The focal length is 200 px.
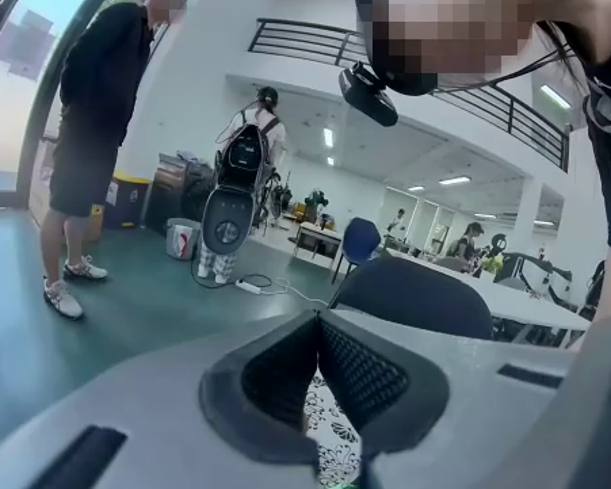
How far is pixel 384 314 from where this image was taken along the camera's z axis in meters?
0.543

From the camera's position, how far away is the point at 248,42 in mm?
2348

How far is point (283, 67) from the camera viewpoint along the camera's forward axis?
227.2 cm

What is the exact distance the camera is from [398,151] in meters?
3.929

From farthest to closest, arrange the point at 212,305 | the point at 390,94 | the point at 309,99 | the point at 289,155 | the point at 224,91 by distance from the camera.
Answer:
the point at 289,155 > the point at 309,99 > the point at 224,91 > the point at 390,94 > the point at 212,305

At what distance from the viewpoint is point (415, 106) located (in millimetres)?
2153

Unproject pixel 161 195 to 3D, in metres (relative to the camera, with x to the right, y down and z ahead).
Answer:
(-1.548, -0.477, 1.899)

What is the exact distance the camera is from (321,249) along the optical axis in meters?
2.988

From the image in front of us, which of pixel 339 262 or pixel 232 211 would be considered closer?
pixel 232 211

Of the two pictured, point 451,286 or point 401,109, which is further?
point 401,109

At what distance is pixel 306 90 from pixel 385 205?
14.932ft

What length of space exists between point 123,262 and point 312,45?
3681mm

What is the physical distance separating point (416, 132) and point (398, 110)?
949 millimetres

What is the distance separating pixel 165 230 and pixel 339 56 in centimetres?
336.4

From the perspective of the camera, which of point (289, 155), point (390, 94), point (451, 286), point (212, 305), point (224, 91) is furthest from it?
point (289, 155)

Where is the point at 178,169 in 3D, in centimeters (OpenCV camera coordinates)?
(-131.0, -72.1, 180.1)

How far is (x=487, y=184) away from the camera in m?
3.619

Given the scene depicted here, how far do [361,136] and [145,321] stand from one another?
14.882ft

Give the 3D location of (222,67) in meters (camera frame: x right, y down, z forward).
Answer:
(-1.282, -2.599, 2.242)

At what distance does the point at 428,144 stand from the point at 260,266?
3578mm

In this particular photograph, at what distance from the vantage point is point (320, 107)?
3265 millimetres

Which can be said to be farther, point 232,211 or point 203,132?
point 203,132

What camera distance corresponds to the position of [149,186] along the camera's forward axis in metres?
1.881
